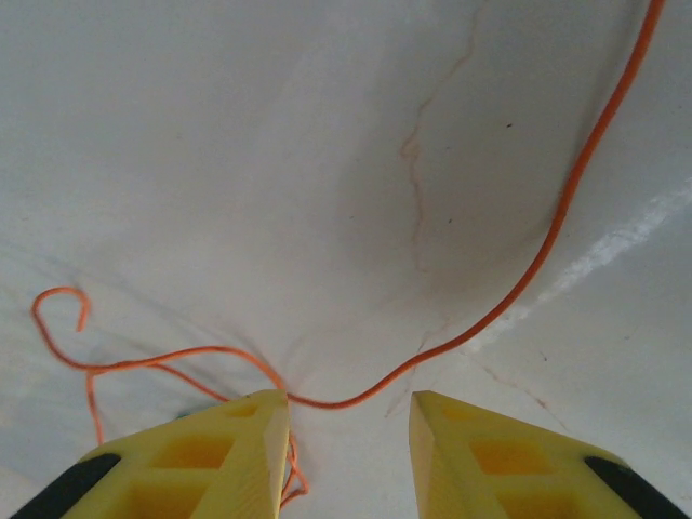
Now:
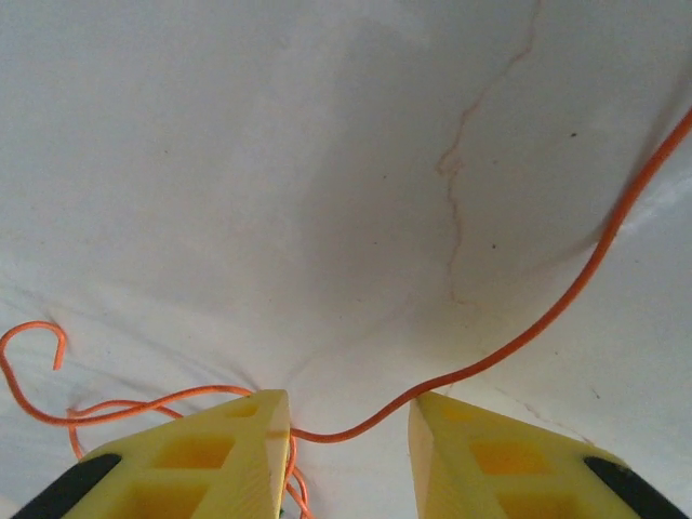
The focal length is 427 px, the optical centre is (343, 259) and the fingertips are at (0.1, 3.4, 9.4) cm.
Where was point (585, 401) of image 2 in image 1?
[535, 364]
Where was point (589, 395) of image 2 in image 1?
[538, 357]
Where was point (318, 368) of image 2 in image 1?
[314, 338]
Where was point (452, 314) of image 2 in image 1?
[418, 283]
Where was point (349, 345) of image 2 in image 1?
[340, 316]
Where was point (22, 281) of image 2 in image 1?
[49, 250]
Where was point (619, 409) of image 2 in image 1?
[564, 371]
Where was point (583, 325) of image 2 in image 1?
[532, 293]
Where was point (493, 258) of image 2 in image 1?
[451, 232]
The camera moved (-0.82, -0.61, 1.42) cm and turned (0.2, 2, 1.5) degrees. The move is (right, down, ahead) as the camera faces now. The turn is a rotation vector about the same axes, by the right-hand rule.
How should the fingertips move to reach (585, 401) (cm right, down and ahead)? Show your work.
Same point in image 1: (535, 364)
Lens distortion: small
Without the rotation = (535, 364) rotated by (-0.2, -2, -1.5) degrees = (520, 359)
Disparity in x = 520 - 585 = -65 px
Pixels from centre = 520 - 343 = 177 px
Depth = (focal length * move right - pixels from centre * move ahead) / disparity = (427 * (-0.82) - 177 * 1.42) / (-65) = (-350.14 - 251.34) / (-65) = -601.48 / (-65) = 9.3 cm
Right of the camera = (x - centre x) * depth / focal length = (585 - 343) * 9.3 / 427 = 5.3 cm
Down from the camera = (y - centre y) * depth / focal length = (401 - 259) * 9.3 / 427 = 3.1 cm
From the fingertips = (right, down, depth) - fingertips = (5.3, 3.1, 9.3) - (0.1, 3.4, 9.4) = (5.2, -0.3, -0.1) cm
Between the fingers? no
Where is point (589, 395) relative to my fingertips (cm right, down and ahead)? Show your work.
Same point in image 1: (538, 357)
Lens distortion: small
Without the rotation = (538, 357) rotated by (-0.2, -2, -1.5) degrees = (523, 352)
Disparity in x = 523 - 589 = -66 px
Pixels from centre = 523 - 343 = 180 px
Depth = (focal length * move right - pixels from centre * move ahead) / disparity = (427 * (-0.82) - 180 * 1.42) / (-66) = (-350.14 - 255.6) / (-66) = -605.74 / (-66) = 9.2 cm
Right of the camera = (x - centre x) * depth / focal length = (589 - 343) * 9.2 / 427 = 5.3 cm
Down from the camera = (y - centre y) * depth / focal length = (395 - 259) * 9.2 / 427 = 2.9 cm
From the fingertips = (right, down, depth) - fingertips = (5.3, 2.9, 9.2) - (0.1, 3.4, 9.4) = (5.2, -0.5, -0.2) cm
Between the fingers? no
